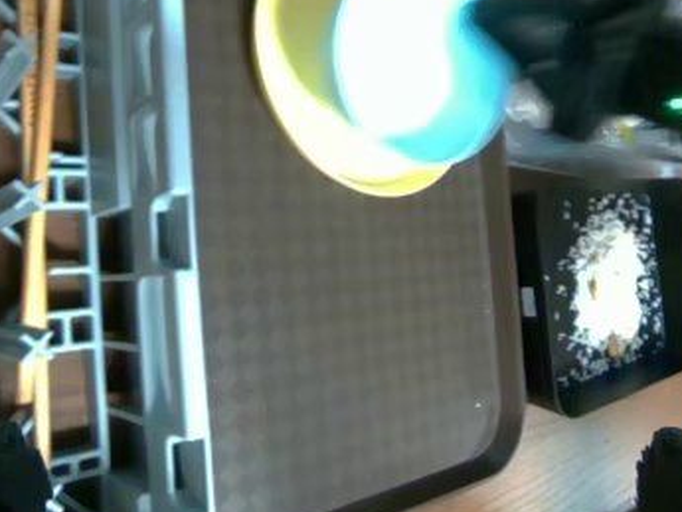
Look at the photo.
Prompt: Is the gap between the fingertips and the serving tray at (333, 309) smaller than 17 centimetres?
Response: no

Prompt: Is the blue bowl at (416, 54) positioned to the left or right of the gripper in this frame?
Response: right

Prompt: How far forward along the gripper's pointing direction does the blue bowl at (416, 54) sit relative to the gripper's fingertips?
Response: 12.9 inches

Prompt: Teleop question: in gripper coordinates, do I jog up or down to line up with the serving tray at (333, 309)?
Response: down

